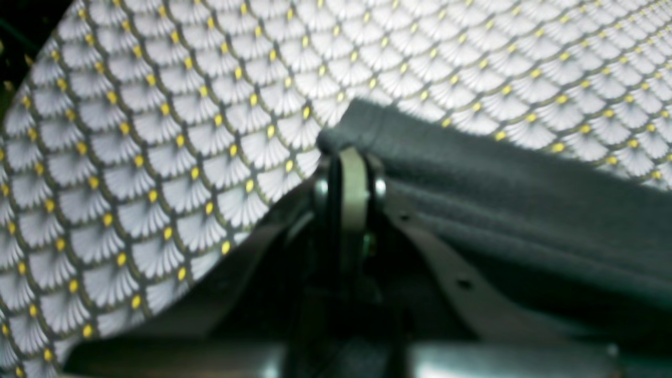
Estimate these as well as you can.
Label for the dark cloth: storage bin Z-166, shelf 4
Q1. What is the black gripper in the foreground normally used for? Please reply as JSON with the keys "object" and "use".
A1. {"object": "black gripper", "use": "grasping and moving objects"}

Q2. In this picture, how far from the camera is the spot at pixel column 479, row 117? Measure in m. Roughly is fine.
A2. Roughly 0.20 metres.

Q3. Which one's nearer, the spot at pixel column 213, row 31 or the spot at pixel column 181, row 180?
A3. The spot at pixel column 181, row 180.

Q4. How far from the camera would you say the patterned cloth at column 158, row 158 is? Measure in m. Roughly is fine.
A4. Roughly 0.19 metres.

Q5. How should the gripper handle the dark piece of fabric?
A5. Pinch it gently by an edge and lift slowly so it doesn't bunch up or drag the surface beneath it.

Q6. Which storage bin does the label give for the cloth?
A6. Bin Z-166

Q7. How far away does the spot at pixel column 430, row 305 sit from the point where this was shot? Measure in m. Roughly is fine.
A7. Roughly 0.06 metres.

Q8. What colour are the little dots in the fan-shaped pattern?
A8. The little dots are yellow.

